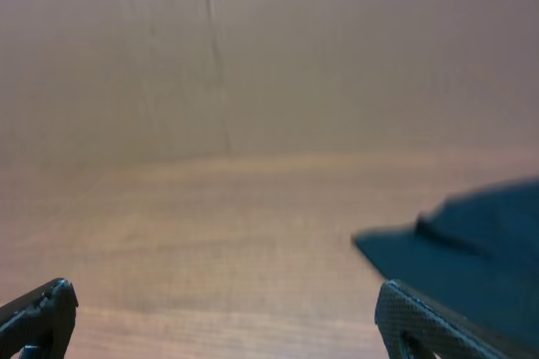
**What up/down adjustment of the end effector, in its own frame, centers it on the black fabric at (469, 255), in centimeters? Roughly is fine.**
14 centimetres down

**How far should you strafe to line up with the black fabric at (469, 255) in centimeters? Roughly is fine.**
25 centimetres right

